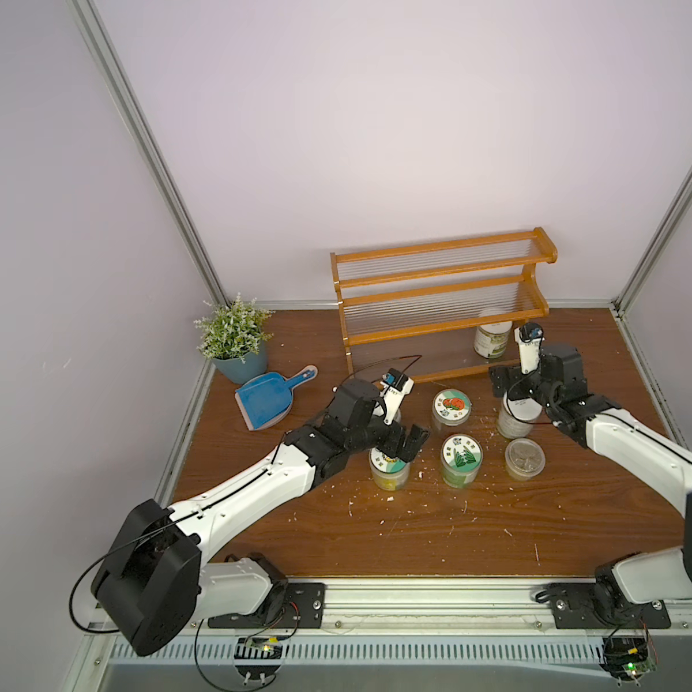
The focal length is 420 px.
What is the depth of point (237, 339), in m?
0.965
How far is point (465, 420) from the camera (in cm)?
90.2
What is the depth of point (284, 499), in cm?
54.9
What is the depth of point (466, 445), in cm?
85.9
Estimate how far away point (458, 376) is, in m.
1.044
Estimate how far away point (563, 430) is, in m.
0.649
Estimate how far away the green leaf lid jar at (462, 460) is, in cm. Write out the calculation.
Opposite edges: (462, 433), (462, 488)
Real size ≈ 11.2 cm
Size in pixels = 488 − 433 = 55 px
Depth = focal length × real size / size in pixels = 420 × 11.2 / 55 = 85.5 cm
